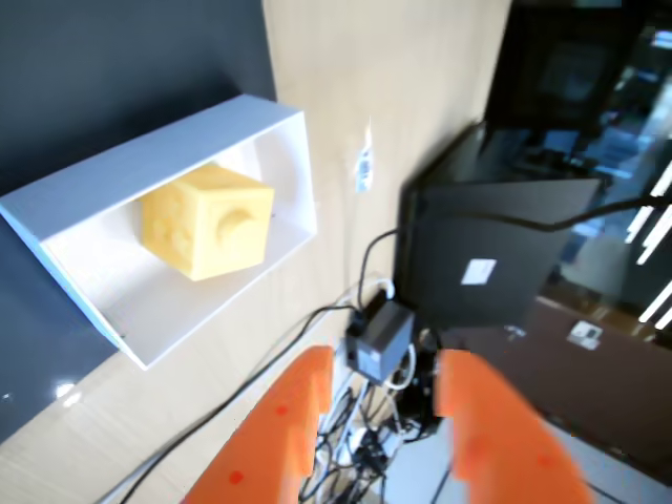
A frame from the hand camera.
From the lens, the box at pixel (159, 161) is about 15.8 cm away.
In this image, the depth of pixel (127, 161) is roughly 15.9 cm.
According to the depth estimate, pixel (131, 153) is 16.5 cm from the camera.
